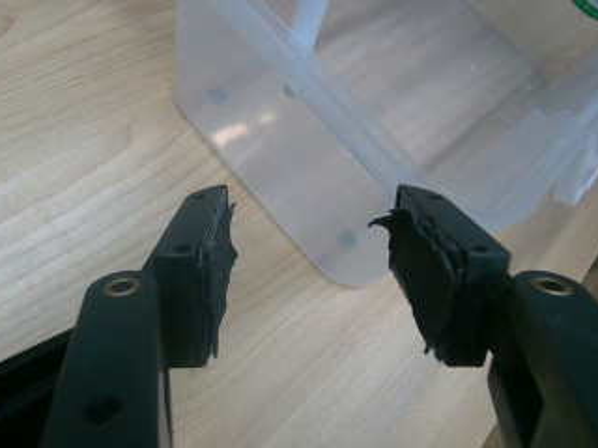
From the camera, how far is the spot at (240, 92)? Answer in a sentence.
The spot at (240, 92) has a depth from the camera of 190 millimetres.
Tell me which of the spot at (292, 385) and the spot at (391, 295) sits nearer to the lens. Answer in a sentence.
Between the spot at (292, 385) and the spot at (391, 295), the lens is nearest to the spot at (292, 385).
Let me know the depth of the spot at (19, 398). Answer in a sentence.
The photo places the spot at (19, 398) at a depth of 62 millimetres.
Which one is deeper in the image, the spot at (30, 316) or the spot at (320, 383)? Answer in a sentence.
Of the spot at (320, 383) and the spot at (30, 316), the one sitting further away is the spot at (320, 383).
